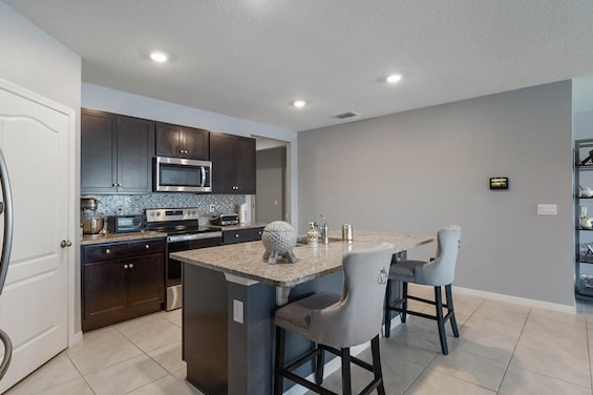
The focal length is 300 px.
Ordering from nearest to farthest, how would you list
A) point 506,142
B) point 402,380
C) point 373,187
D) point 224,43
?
point 402,380
point 224,43
point 506,142
point 373,187

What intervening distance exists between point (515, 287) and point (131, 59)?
196 inches

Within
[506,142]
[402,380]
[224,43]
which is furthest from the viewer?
[506,142]

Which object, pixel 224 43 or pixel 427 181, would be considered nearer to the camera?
pixel 224 43

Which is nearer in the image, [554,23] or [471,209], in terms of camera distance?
[554,23]

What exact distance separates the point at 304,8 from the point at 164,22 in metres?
1.04

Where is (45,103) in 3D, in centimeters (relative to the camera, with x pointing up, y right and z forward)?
(72, -194, 227)

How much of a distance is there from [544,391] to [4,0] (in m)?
4.46

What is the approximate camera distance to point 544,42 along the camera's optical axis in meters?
2.69

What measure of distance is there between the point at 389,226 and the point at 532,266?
1800mm

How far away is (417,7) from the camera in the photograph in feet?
7.08

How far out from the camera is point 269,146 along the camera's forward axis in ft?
24.6

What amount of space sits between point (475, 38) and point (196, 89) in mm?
2864

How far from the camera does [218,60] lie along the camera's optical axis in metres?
2.90

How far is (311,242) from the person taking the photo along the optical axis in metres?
2.57

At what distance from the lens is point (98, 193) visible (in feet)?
10.4

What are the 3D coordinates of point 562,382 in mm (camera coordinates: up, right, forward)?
(-1314, 1872, 2218)

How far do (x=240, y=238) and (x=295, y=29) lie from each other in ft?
9.24

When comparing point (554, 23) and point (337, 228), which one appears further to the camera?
point (337, 228)

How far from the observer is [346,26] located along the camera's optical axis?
93.5 inches

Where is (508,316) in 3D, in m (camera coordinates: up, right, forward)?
(-1.32, 2.32, 3.44)

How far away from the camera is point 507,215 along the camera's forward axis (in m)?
3.93

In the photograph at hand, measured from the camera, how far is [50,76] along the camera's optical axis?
7.81 feet
